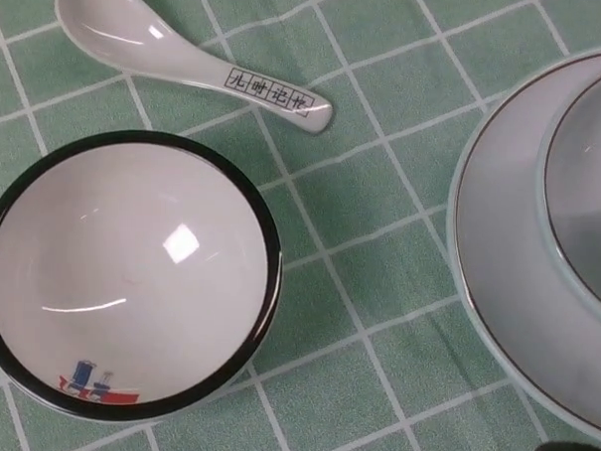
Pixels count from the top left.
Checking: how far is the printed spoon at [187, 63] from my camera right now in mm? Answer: 415 millimeters
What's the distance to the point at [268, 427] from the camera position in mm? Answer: 356 millimeters
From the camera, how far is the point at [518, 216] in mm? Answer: 382 millimeters
